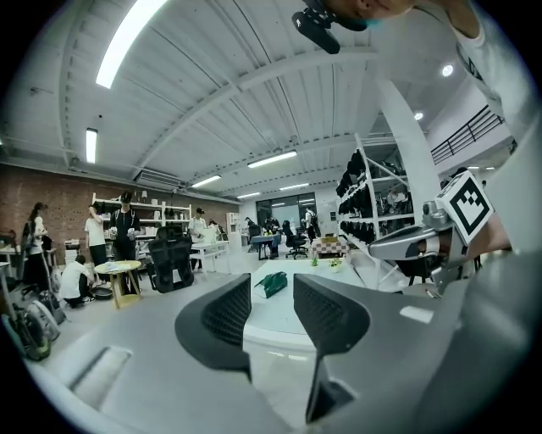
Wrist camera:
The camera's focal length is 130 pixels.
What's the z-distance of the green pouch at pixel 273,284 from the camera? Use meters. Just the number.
0.53

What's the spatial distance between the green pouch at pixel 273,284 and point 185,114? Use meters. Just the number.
2.40

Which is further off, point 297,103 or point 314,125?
point 314,125

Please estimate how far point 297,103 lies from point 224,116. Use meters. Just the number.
1.18

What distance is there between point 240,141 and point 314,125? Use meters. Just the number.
1.54

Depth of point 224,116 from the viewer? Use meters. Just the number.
1.71

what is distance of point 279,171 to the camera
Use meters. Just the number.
4.11

